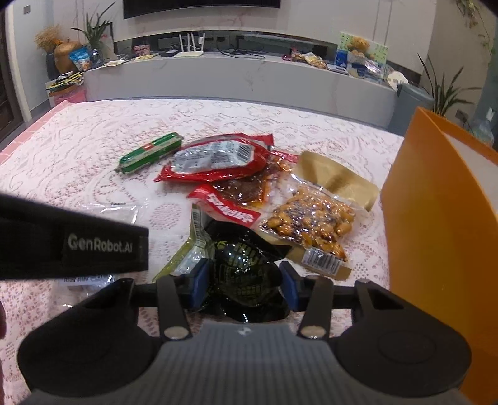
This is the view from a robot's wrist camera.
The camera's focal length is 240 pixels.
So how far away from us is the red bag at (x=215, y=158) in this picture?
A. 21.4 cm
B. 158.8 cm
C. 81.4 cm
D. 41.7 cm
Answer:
A
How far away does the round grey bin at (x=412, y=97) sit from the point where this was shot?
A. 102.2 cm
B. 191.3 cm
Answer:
A
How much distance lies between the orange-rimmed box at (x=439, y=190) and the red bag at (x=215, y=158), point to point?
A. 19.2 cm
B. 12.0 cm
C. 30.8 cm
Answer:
A
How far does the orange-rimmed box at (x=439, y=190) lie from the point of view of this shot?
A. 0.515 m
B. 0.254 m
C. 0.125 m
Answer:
C
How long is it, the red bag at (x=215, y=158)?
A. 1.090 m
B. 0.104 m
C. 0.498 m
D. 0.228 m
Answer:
B
